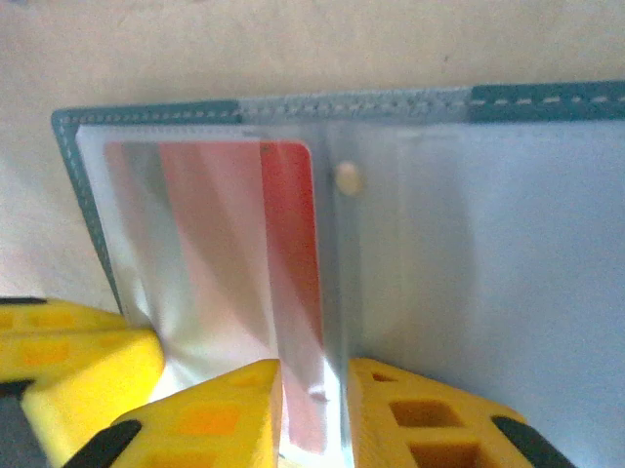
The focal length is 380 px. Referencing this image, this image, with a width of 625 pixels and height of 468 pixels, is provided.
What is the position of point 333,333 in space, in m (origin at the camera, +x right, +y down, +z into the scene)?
(0.006, 0.022, 0.087)

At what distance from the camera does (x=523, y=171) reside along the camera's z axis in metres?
0.06

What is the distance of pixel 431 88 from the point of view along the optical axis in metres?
0.07

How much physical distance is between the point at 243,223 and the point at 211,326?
0.04 meters

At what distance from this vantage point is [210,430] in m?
0.07

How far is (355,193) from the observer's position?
0.07m

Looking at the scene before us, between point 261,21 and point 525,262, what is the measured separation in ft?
0.21

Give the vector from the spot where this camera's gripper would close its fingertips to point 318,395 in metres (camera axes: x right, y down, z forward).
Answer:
(0.001, 0.006, 0.005)

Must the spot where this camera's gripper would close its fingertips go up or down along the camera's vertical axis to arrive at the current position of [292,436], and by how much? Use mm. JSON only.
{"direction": "down", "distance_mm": 22}

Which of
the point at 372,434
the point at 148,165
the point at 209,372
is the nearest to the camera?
the point at 372,434

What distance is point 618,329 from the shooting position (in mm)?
61

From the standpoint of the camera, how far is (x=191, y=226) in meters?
0.09

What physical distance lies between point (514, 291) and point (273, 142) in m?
0.05

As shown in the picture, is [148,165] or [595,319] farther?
[148,165]

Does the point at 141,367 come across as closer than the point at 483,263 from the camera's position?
No

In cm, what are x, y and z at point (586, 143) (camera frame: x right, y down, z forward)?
(4.2, -1.4, 5.7)

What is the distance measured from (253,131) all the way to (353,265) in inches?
1.33

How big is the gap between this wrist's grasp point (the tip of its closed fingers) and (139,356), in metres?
0.05

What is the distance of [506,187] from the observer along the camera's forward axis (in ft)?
0.20

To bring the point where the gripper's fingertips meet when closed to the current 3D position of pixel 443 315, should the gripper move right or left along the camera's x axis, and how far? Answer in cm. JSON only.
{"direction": "right", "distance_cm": 2.5}

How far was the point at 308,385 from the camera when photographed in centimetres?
9.7

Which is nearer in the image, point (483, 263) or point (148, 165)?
point (483, 263)

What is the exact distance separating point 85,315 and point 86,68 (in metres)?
0.07

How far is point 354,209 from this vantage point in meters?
0.07

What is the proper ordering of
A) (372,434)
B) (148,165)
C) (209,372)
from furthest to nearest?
(209,372) → (148,165) → (372,434)

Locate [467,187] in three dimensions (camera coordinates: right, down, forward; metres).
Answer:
(0.027, -0.008, 0.064)
